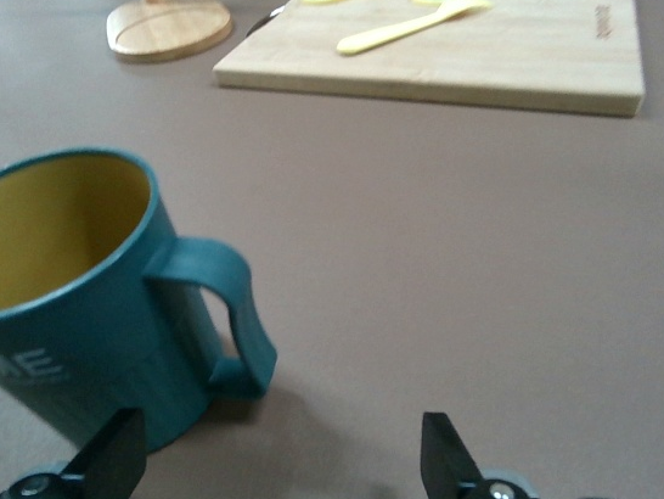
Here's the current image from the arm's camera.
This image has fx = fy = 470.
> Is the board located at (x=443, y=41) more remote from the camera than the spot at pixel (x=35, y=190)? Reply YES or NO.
YES
